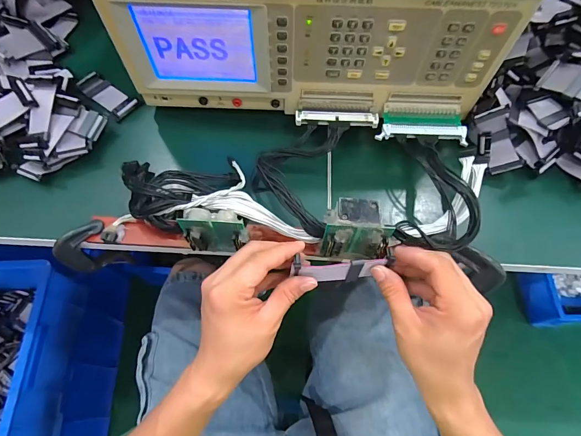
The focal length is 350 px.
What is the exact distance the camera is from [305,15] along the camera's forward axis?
0.338m

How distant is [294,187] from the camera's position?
469 mm

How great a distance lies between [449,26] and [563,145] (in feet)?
0.736

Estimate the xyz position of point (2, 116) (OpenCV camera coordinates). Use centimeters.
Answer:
(-35.5, -12.5, 42.9)

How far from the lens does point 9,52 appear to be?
44.2cm

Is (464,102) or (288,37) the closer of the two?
(288,37)

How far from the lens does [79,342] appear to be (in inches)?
31.37

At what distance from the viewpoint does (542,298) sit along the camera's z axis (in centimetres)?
104.7

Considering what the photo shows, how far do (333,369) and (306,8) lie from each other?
0.440 m

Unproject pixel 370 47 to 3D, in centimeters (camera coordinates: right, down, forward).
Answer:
(8.5, -18.0, 36.8)

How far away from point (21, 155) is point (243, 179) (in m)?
0.266

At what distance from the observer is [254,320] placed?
0.301 m

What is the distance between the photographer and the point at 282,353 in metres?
1.072

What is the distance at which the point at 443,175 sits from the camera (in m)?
0.377

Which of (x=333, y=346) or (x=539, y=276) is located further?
(x=539, y=276)

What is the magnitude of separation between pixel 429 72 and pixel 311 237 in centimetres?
23.1

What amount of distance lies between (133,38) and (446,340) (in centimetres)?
41.8

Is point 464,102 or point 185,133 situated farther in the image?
point 185,133

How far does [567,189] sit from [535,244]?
0.079m

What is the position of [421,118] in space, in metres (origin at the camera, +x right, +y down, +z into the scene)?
(0.167, -0.127, 0.444)

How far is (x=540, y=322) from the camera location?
1039 millimetres

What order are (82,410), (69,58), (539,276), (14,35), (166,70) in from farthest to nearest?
(539,276)
(82,410)
(69,58)
(14,35)
(166,70)

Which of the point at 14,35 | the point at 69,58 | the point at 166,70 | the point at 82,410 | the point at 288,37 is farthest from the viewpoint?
the point at 82,410
